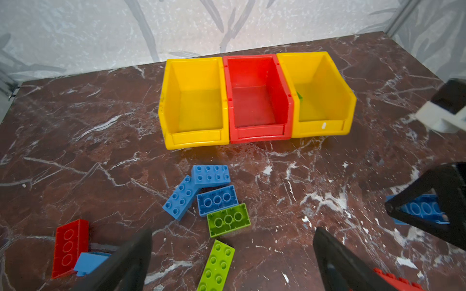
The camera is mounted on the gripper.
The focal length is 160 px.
Operator: What horizontal direction, left or right, takes the blue lego seen at (x=219, y=199) to the yellow bin seen at (x=324, y=98) in this picture?
Robot: right
Operator: Relative position in the image: is the green brick seen at (x=220, y=258) right or left of the yellow bin seen at (x=324, y=98)?
Robot: left
Operator: Starting from the yellow bin seen at (x=324, y=98), which way in the image do you go to reach the blue lego seen at (x=219, y=199): up or down?
Robot: down
Operator: To be at the green brick seen at (x=220, y=258), must the yellow bin seen at (x=324, y=98) go farther from the camera or closer to it?
Robot: closer
Operator: In the image, is the blue lego seen at (x=219, y=199) down or up with respect to the green brick seen at (x=220, y=258)?
Robot: up
Operator: i'm wondering: would 10 centimetres forward take the fingertips past the blue lego seen at (x=219, y=199)? Answer yes or no.
Robot: no
